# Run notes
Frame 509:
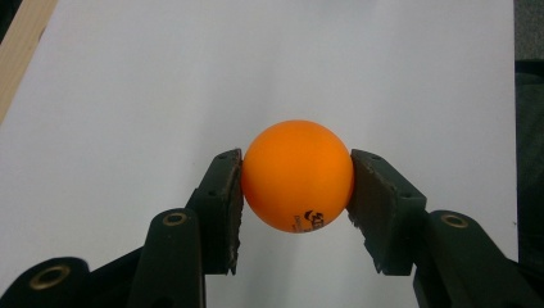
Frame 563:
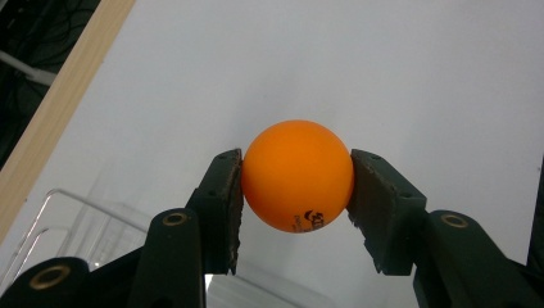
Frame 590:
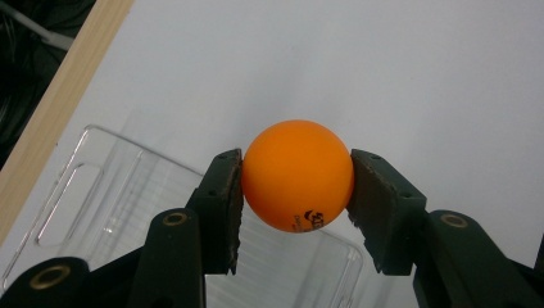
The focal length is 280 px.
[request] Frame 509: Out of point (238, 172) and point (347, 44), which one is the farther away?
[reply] The more distant is point (347, 44).
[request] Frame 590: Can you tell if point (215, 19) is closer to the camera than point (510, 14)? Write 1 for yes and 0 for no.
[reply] 0
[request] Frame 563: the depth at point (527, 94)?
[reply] About 24.7 cm from the camera.
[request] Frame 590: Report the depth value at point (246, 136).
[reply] That's 29.7 cm.
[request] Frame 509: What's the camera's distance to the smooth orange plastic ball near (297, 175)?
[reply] Estimated at 7.3 cm.
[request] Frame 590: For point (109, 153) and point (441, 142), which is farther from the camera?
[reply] Point (109, 153) sits farther back.
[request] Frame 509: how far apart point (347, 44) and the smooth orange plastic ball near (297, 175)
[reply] Around 22.7 cm, point to point.
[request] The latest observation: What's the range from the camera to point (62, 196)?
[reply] The camera is 33.9 cm from point (62, 196).
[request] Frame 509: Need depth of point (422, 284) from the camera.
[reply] Depth: 6.4 cm.
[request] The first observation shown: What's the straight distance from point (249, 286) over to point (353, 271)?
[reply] Around 8.1 cm, point to point.
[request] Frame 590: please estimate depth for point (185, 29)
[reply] Around 35.3 cm.
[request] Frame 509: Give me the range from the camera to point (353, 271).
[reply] 20.7 cm or so.
